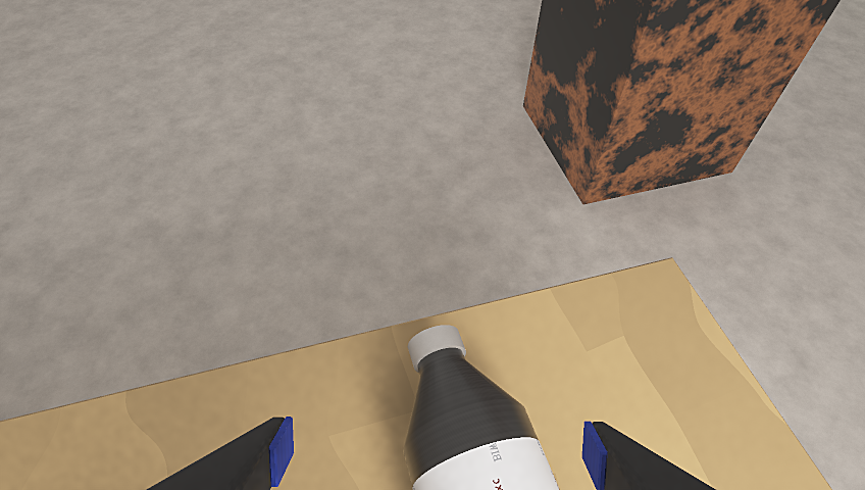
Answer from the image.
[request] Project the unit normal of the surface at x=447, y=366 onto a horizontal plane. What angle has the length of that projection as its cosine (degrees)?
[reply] 61 deg
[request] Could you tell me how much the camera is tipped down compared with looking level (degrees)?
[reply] 52 deg
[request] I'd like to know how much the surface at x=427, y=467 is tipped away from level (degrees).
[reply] 50 deg
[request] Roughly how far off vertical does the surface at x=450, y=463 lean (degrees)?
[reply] 61 deg
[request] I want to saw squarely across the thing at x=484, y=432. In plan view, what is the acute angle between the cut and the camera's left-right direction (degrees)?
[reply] 18 deg
